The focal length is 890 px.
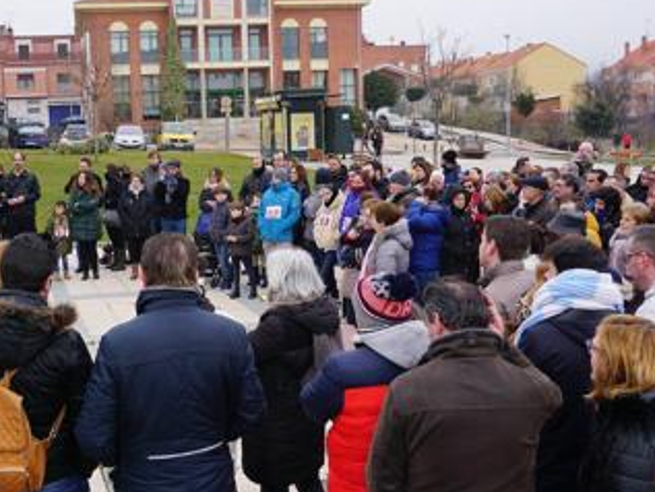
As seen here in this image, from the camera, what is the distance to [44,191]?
2339cm

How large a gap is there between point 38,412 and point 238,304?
8.24 m

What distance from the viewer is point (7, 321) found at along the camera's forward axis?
328 cm

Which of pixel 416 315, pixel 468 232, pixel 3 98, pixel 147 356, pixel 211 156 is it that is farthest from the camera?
pixel 3 98

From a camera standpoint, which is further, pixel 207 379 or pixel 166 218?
pixel 166 218

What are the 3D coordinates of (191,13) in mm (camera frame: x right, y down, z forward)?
(-8701, -14818, 55720)

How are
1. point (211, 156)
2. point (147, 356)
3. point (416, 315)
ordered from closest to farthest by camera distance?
1. point (147, 356)
2. point (416, 315)
3. point (211, 156)

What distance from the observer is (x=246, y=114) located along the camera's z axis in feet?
177

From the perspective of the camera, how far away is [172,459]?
11.2 ft

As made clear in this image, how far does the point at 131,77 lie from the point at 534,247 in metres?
51.6

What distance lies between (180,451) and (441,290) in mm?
1180

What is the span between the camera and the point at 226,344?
136 inches

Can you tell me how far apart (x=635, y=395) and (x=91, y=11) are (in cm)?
5601

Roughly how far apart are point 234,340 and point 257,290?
8765mm

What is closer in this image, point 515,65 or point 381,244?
point 381,244

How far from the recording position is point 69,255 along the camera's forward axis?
14499 mm

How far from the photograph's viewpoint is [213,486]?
3.51 m

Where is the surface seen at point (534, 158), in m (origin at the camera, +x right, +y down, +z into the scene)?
(9.60, -4.14, 43.02)

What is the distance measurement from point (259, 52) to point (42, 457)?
55.7 meters

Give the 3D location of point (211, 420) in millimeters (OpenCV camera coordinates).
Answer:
(-458, 687, 3472)

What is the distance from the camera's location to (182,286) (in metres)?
3.47

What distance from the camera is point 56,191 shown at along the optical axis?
2342 cm

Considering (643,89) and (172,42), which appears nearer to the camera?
(172,42)
